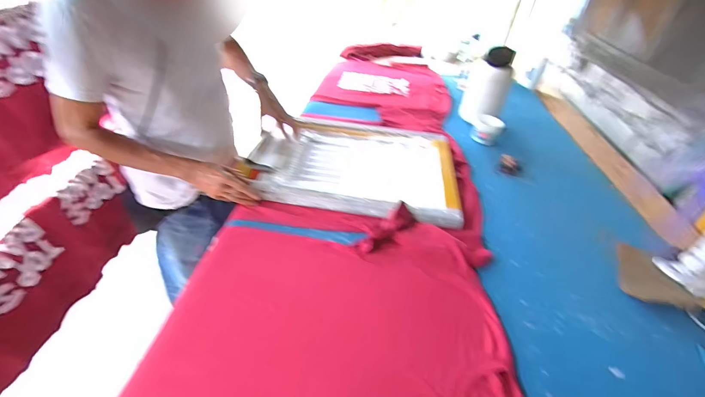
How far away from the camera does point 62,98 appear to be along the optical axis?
697 mm

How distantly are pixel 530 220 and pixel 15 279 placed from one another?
57.04 inches

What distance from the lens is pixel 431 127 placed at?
128.4 cm

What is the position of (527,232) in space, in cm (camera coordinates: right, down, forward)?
(45.2, 8.7, 88.7)

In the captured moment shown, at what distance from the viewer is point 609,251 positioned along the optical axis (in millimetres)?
812

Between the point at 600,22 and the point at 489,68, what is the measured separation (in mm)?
997

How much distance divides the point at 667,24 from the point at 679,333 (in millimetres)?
1334

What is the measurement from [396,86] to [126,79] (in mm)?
1178

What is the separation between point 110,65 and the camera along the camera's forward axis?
70.1 cm

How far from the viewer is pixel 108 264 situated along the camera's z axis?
125.4 cm

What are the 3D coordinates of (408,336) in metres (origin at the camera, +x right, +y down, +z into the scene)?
(0.100, 0.245, 0.607)

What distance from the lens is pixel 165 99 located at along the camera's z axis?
78.4 centimetres

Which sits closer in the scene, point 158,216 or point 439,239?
point 439,239

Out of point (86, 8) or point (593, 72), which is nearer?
point (86, 8)

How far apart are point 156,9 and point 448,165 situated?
82.1 centimetres

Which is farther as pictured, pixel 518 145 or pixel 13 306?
pixel 518 145

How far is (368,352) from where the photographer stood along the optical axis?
0.584m

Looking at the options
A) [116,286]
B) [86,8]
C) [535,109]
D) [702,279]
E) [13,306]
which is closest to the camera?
[86,8]

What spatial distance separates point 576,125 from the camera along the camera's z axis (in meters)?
1.428

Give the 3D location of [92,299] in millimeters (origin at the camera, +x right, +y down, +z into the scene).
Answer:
(-882, 342, 1162)

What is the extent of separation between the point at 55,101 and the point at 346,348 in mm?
774

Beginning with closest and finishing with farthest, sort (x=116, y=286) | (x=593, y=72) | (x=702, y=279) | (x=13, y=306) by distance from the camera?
(x=702, y=279) < (x=13, y=306) < (x=116, y=286) < (x=593, y=72)

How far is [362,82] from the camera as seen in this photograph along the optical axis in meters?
1.615
